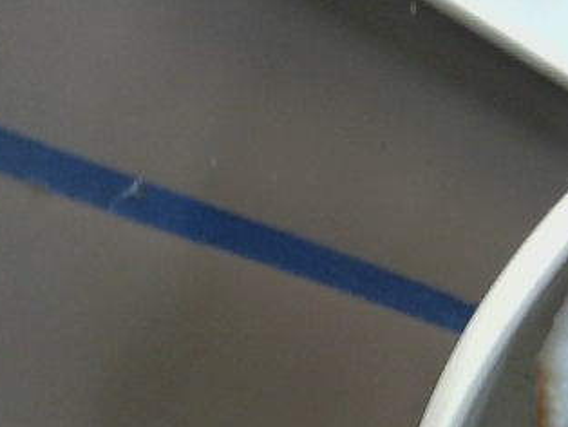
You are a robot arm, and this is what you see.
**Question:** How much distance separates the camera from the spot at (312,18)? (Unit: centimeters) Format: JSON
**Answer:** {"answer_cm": 22.5}

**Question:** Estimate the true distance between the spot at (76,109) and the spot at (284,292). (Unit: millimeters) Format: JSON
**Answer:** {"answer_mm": 72}

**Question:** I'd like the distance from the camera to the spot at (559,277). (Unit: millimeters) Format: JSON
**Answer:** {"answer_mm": 131}

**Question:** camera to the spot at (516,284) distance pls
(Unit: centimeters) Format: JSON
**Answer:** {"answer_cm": 12.6}

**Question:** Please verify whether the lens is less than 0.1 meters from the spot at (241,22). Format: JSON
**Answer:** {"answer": false}

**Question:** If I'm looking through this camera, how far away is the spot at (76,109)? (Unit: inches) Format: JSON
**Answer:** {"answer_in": 8.2}

